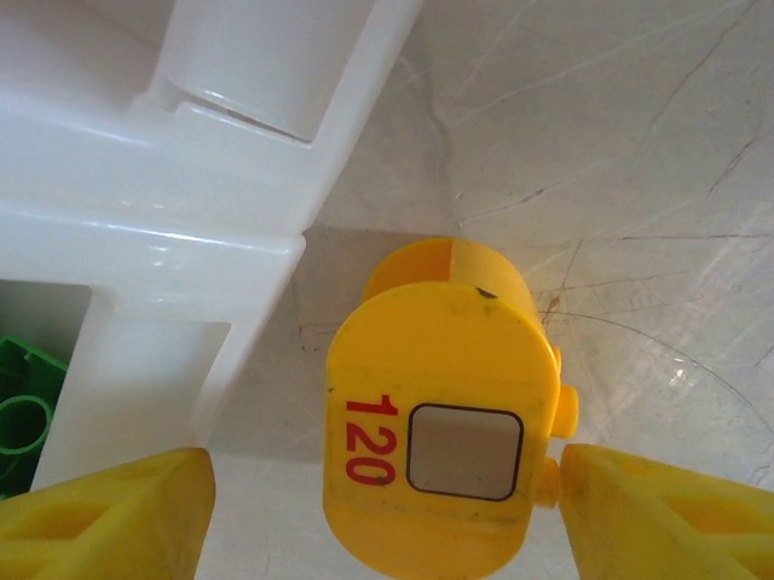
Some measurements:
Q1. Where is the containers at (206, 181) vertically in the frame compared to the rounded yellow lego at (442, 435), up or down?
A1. Up.

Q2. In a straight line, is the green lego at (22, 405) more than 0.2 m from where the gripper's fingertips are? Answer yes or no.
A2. No.

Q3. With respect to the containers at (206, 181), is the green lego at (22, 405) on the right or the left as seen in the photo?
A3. Left.

